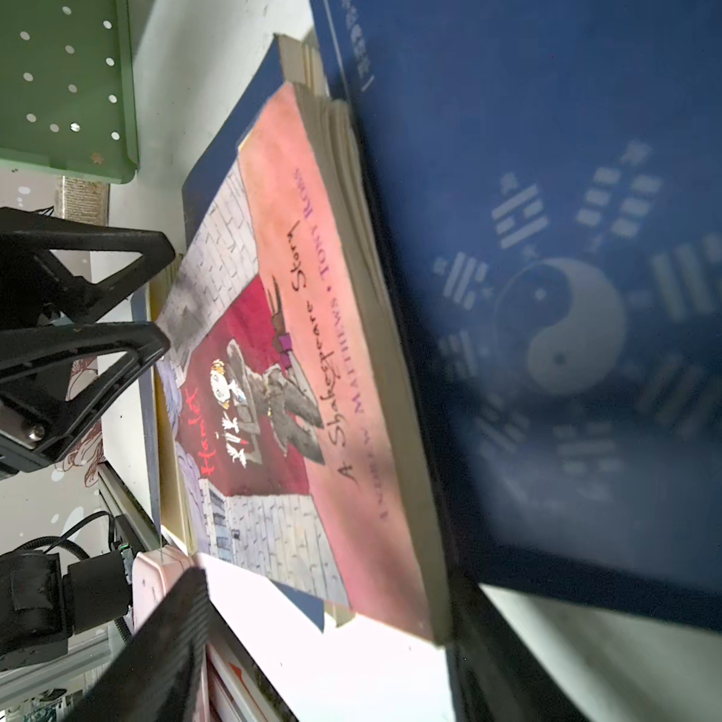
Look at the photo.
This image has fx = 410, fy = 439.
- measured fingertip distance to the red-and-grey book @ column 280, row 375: 6 centimeters
